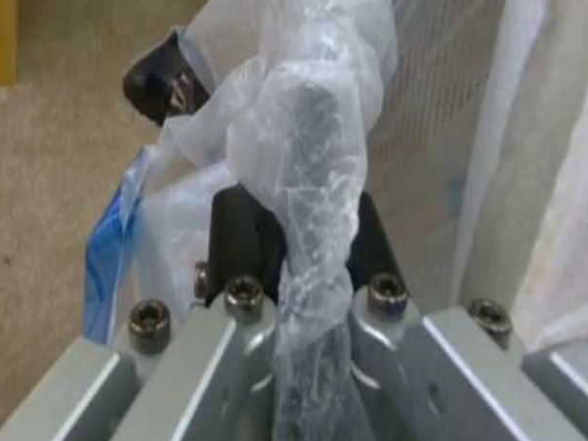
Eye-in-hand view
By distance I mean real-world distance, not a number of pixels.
the spot at pixel (x=195, y=194)–the spot at pixel (x=46, y=330) distance:
13.3 inches
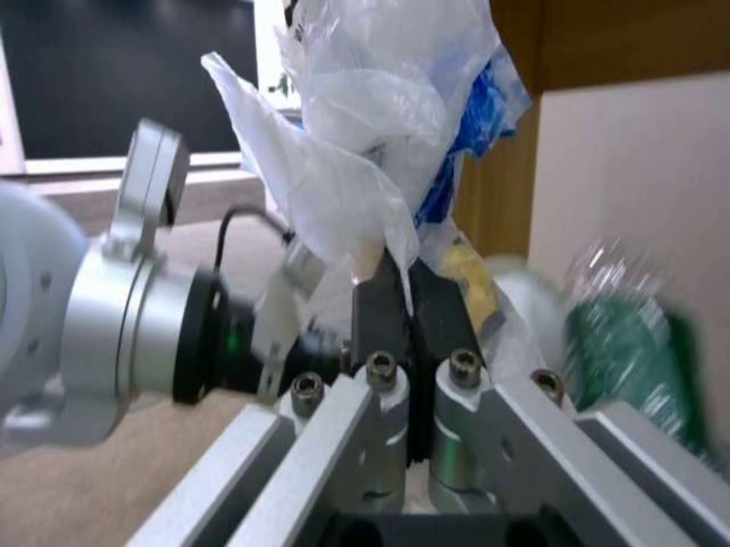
the spot at pixel (x=635, y=333)–the crumpled white-and-blue plastic wrapper at pixel (x=365, y=152) distance:
5.2 inches
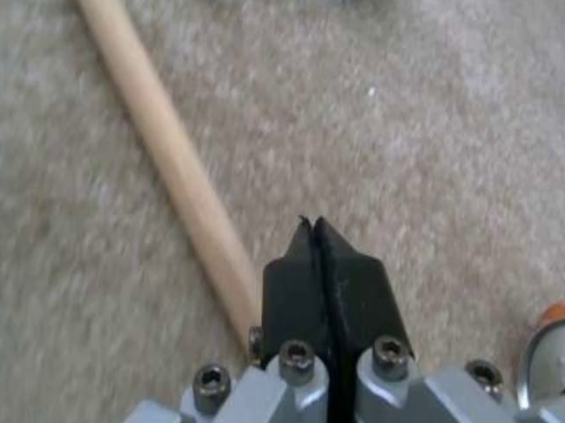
the spot at pixel (x=367, y=49)–the stick at pixel (x=154, y=129) distance:
6.1 inches
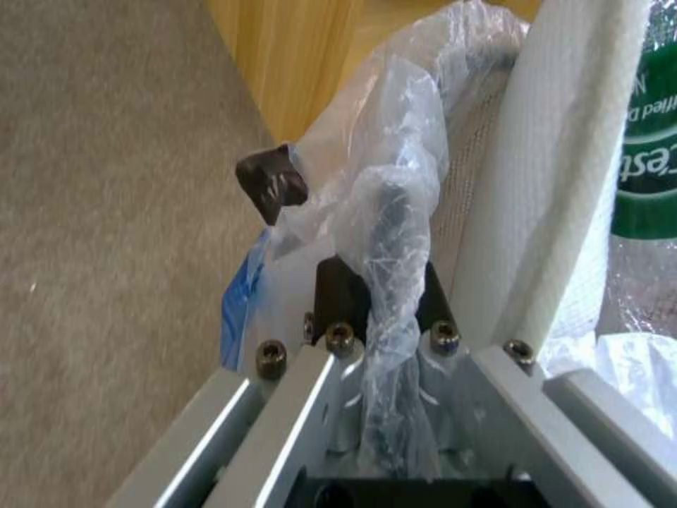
the spot at pixel (x=426, y=388)–the crinkled plastic liner at pixel (x=381, y=211) distance:
1.8 inches
